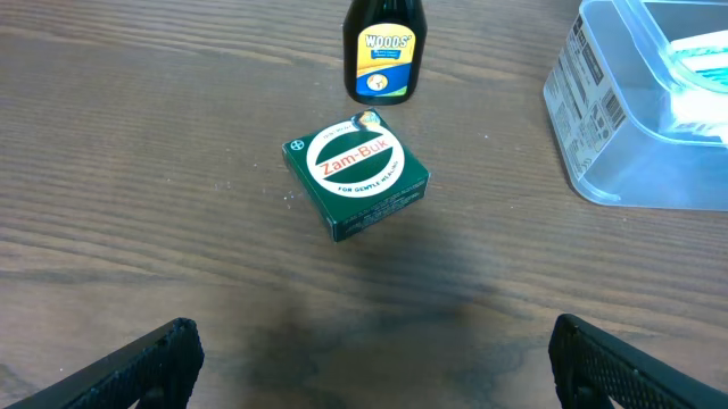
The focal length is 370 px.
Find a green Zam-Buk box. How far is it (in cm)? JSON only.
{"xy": [362, 175], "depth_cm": 20.9}
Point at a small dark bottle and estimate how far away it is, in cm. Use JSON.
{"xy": [385, 24], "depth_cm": 21.9}
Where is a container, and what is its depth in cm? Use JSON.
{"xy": [638, 111], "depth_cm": 18.3}
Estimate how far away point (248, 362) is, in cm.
18.0
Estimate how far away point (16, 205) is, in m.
0.221
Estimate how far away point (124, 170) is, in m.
0.236
